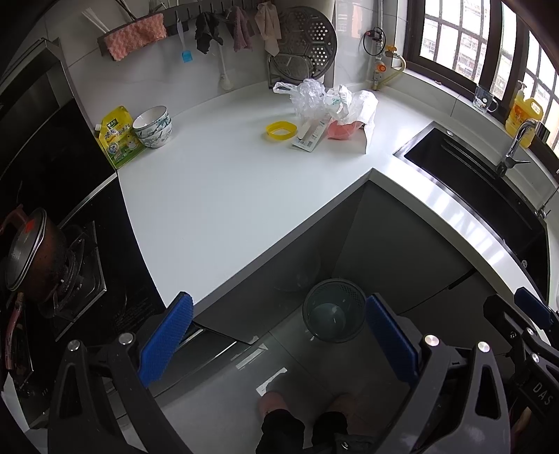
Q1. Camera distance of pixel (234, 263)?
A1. 32.3 cm

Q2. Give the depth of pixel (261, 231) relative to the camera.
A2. 35.2 cm

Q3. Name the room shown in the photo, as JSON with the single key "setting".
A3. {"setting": "kitchen"}

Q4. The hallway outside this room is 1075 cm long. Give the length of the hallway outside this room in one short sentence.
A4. The hallway outside this room is 1075 cm long.

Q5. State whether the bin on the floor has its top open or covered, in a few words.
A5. Open at the top.

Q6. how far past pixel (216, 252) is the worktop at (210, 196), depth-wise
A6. 7.1 cm

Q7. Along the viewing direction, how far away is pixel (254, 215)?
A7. 37.1 cm

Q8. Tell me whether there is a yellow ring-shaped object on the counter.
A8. Yes, a yellow ring-shaped object is on the counter.

